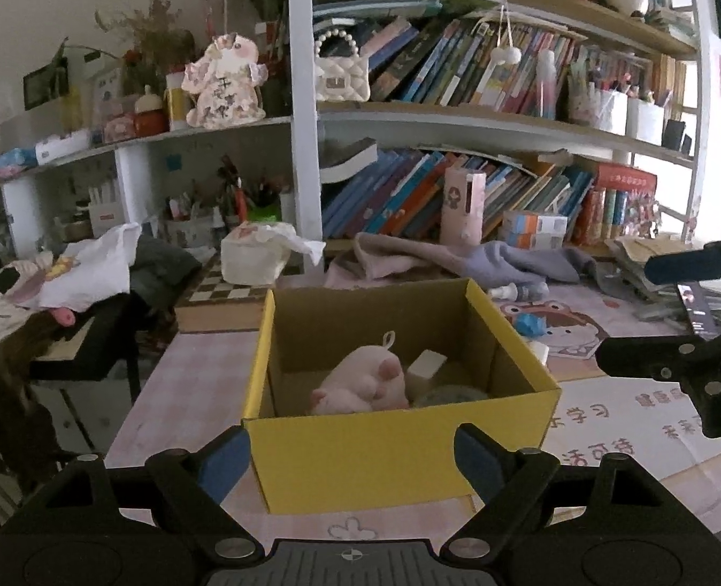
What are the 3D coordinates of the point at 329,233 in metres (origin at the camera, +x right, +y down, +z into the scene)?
(-0.066, -0.127, 0.837)

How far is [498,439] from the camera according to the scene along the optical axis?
283 mm

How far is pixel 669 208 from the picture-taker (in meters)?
0.82

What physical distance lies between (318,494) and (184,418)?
0.674 feet

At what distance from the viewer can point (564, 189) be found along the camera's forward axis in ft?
2.69

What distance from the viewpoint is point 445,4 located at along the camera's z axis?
1.988 feet

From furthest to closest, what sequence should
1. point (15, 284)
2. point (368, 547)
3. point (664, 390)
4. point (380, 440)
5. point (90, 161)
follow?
1. point (90, 161)
2. point (15, 284)
3. point (664, 390)
4. point (380, 440)
5. point (368, 547)

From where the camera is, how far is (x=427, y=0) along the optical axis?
22.69 inches

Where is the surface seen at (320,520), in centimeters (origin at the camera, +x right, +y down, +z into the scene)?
(-3.3, 19.0, 29.5)

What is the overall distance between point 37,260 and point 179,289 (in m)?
0.34

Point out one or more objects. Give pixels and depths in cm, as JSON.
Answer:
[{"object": "box", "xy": [394, 458], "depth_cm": 27.7}, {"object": "table", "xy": [175, 388], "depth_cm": 45.5}, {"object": "little bottle", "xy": [515, 289], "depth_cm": 66.0}, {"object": "white block", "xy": [427, 368], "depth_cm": 42.6}, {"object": "pig", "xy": [360, 379], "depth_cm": 37.3}]

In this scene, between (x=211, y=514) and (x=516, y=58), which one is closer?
(x=211, y=514)

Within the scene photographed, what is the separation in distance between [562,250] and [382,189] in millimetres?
407

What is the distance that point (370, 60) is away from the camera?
687 mm

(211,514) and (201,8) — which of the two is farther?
(201,8)

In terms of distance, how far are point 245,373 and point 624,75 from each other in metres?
0.91

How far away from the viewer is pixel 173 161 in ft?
3.08

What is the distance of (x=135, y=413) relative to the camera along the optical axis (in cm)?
40.9
